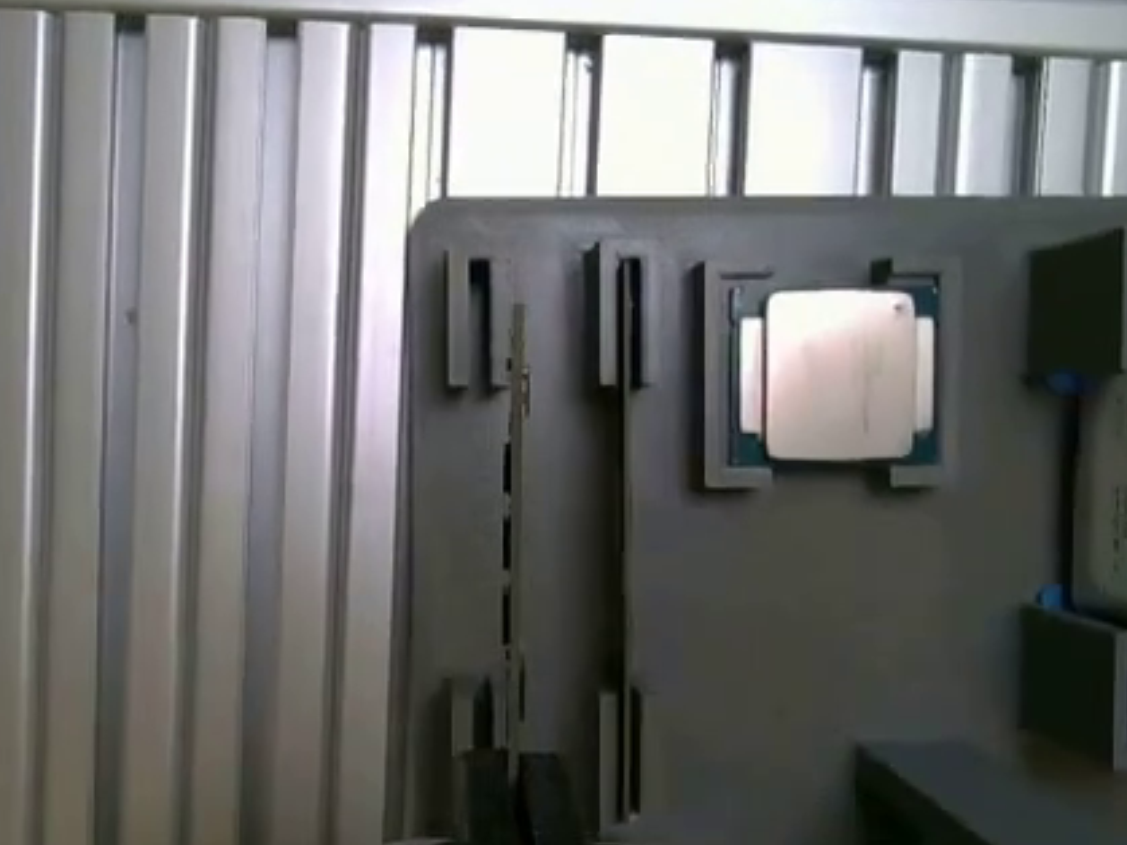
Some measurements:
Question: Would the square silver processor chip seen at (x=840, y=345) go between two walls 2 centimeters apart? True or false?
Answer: false

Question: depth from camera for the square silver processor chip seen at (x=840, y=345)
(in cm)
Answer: 26 centimeters

